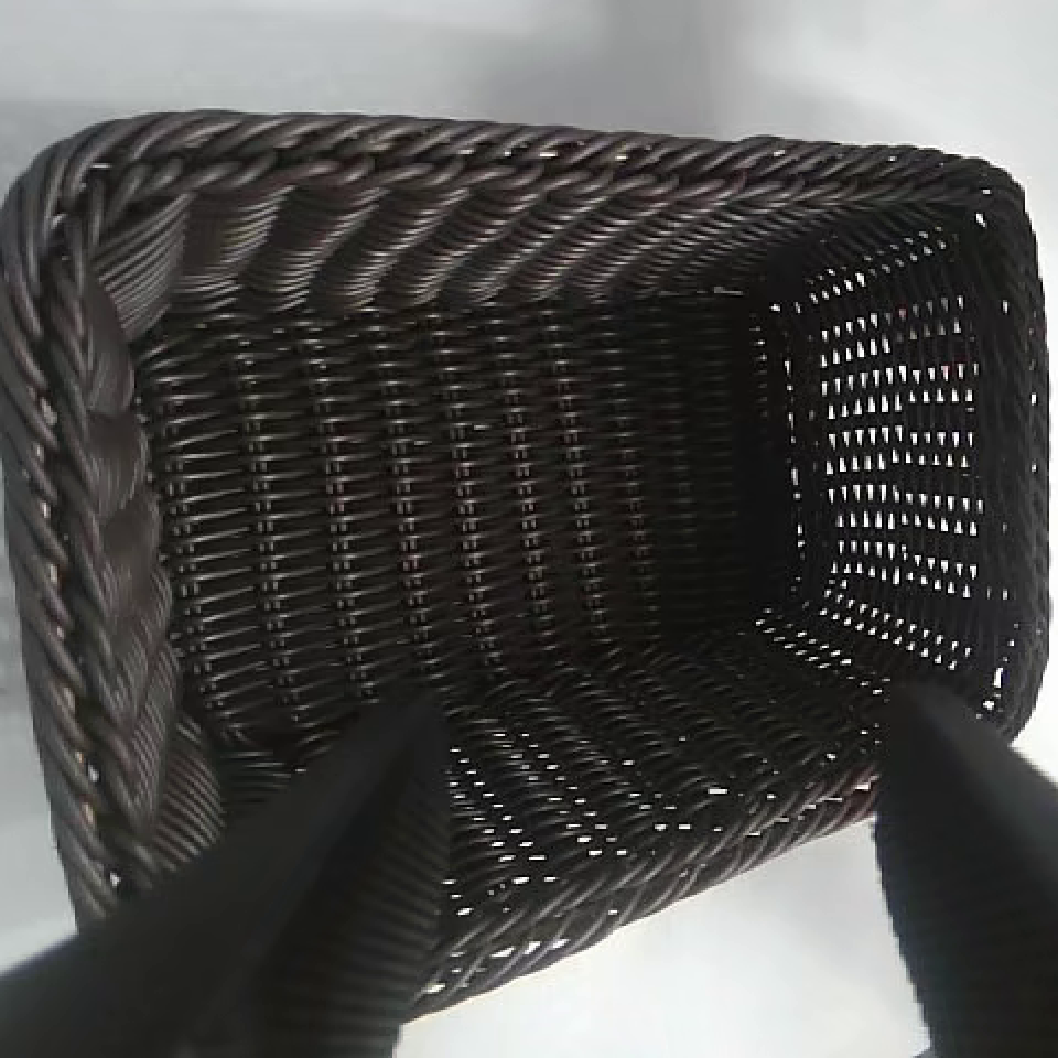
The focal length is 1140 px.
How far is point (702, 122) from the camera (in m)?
0.404
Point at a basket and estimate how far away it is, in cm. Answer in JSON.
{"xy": [629, 446], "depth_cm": 38.5}
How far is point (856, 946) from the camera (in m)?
0.470
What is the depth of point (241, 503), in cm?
31.5
